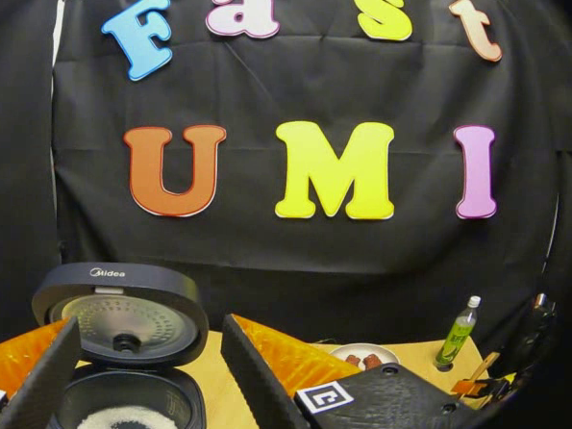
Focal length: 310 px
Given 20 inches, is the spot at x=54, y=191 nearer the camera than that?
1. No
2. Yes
1
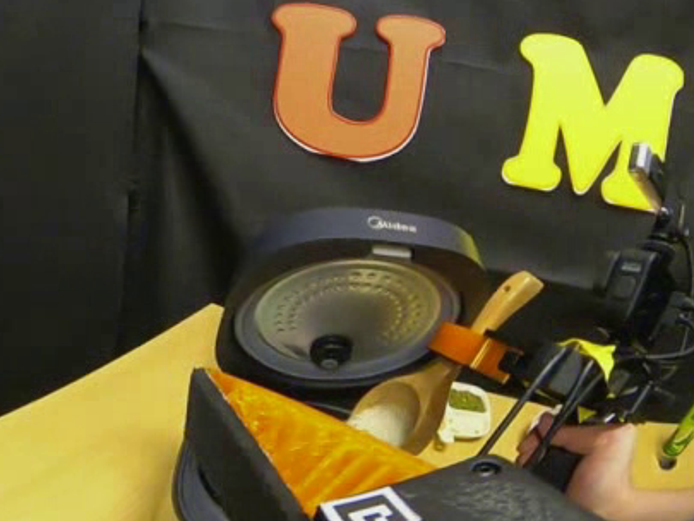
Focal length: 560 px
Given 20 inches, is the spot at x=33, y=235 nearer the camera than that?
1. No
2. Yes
1
